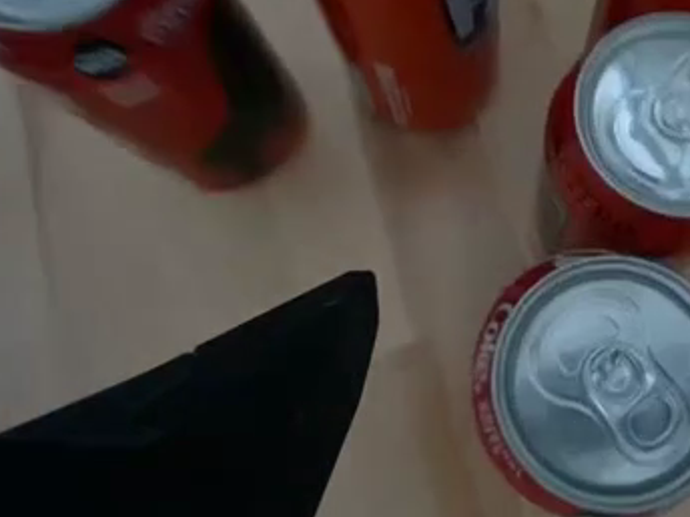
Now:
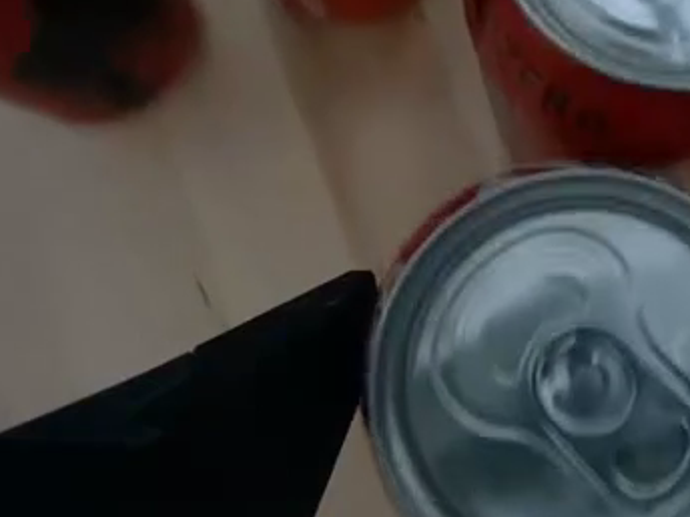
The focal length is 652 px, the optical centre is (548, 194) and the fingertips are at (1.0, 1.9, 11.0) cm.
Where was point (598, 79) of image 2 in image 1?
[630, 205]
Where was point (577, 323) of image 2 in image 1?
[612, 343]
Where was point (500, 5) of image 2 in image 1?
[572, 155]
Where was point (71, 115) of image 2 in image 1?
[210, 184]
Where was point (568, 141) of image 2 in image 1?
[604, 237]
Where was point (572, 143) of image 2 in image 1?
[606, 238]
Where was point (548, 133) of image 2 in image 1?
[591, 231]
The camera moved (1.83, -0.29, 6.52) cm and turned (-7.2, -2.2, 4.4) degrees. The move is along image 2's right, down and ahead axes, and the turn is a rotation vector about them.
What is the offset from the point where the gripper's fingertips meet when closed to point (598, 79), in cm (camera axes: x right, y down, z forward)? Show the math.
Same point in image 1: (630, 205)
Lens distortion: small
Corrected for the turn = (630, 205) rotated by (7.2, 2.2, -4.4) degrees = (654, 115)
Parallax in x = 654 - 598 = 56 px
Pixels from centre = 654 - 548 = 106 px
Depth = (focal length × move right - pixels from centre × move ahead) / parallax = (652 × 1.83 - 106 × 6.52) / 56 = (1193.16 - 691.12) / 56 = 502.04 / 56 = 9.0 cm
Right of the camera = (x - centre x) × depth / focal length = (598 - 548) × 9.0 / 652 = 0.7 cm
Down from the camera = (y - centre y) × depth / focal length = (79 - 194) × 9.0 / 652 = -1.6 cm
From the fingertips = (right, down, depth) - fingertips = (0.7, -1.6, 9.0) - (1.0, 1.9, 11.0) = (-0.3, -3.5, -2.0) cm
Is that point where the fingertips would close? no
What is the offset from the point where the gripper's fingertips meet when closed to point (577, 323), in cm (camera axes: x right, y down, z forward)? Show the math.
Same point in image 1: (612, 343)
Lens distortion: small
Corrected for the turn = (612, 343) rotated by (7.2, 2.2, -4.4) degrees = (644, 253)
Parallax in y = 253 - 323 = -70 px
Pixels from centre = 253 - 194 = 59 px
Depth = (focal length × move down - pixels from centre × move ahead) / parallax = (652 × (-0.29) - 59 × 6.52) / (-70) = (-189.08 - 384.68) / (-70) = -573.76 / (-70) = 8.2 cm
Right of the camera = (x - centre x) × depth / focal length = (577 - 548) × 8.2 / 652 = 0.4 cm
Down from the camera = (y - centre y) × depth / focal length = (323 - 194) × 8.2 / 652 = 1.6 cm
From the fingertips = (right, down, depth) - fingertips = (0.4, 1.6, 8.2) - (1.0, 1.9, 11.0) = (-0.6, -0.3, -2.8) cm
Is that point where the fingertips would close? maybe
